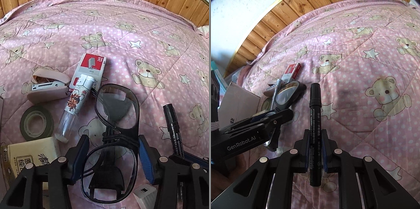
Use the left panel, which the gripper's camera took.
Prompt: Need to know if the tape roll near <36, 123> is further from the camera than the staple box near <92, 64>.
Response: nope

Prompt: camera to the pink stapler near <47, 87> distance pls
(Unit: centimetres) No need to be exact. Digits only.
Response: 13

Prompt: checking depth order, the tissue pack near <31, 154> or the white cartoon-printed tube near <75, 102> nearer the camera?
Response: tissue pack

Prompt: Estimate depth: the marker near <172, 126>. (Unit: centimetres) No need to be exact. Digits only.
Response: 12

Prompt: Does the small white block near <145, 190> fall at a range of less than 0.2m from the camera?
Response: yep

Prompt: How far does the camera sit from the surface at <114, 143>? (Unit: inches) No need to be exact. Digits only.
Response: 4

